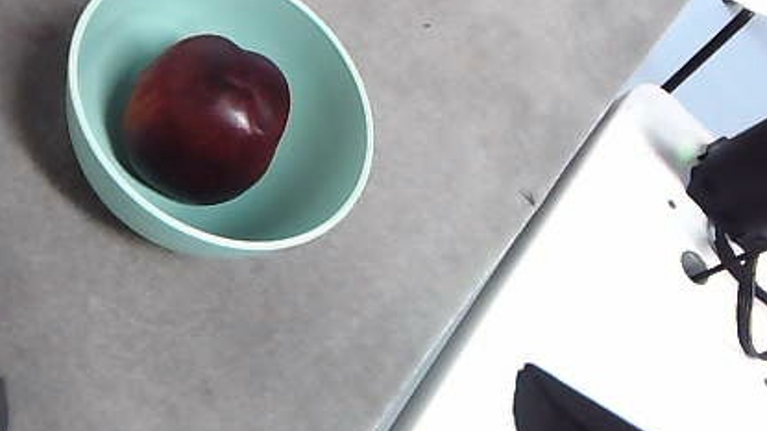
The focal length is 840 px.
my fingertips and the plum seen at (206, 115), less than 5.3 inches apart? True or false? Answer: false
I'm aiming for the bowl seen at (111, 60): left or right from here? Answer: The lateral correction needed for the bowl seen at (111, 60) is to the left.
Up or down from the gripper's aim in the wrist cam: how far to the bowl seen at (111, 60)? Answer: To bring the jaws onto the bowl seen at (111, 60) vertically in the wrist view, the gripper should travel 0.1 inches up.
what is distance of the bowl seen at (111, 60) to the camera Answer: From the lens, the bowl seen at (111, 60) is about 13.2 inches away.
